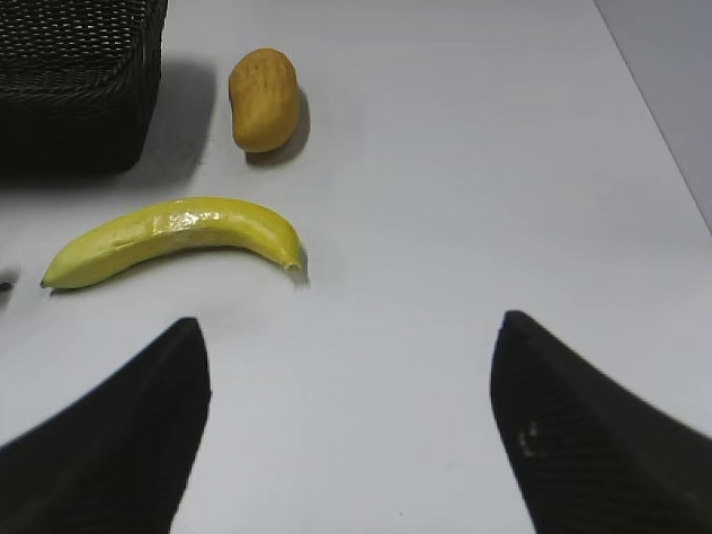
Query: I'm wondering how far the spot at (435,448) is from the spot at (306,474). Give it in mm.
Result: About 78 mm
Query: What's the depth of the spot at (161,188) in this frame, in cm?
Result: About 46.7 cm
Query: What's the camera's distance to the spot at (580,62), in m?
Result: About 0.552 m
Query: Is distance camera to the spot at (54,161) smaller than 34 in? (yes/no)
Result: Yes
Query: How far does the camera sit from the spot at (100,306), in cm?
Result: About 40.3 cm
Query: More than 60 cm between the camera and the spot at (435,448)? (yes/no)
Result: No
